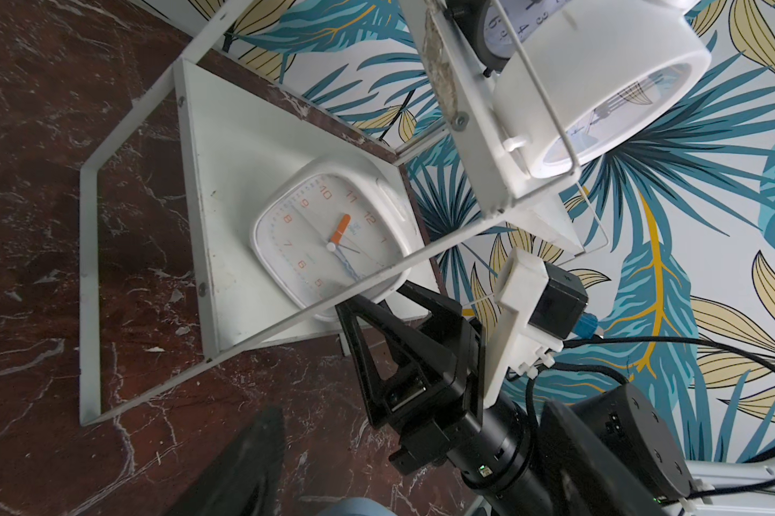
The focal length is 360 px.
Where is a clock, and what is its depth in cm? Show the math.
Position in the image: (335, 226)
Opposite edges: (265, 269), (391, 187)
Span in the image = √((391 − 265)² + (269 − 187)²) = 150 px
Actual span ≈ 9.8 cm
Depth = focal length × actual span / span in the image = 360 × 9.8 / 150 = 23.5 cm
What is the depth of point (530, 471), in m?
0.236
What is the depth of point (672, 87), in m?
0.175
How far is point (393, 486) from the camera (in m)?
0.471
